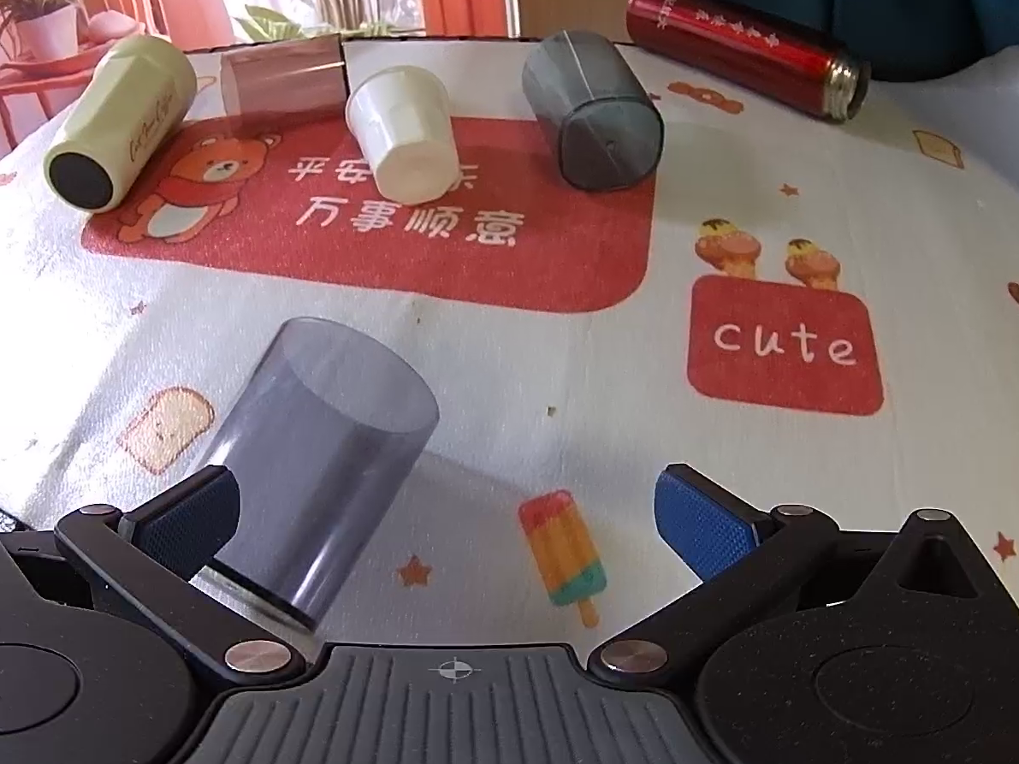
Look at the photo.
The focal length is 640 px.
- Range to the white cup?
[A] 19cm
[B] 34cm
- B
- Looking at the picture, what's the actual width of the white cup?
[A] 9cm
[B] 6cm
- B
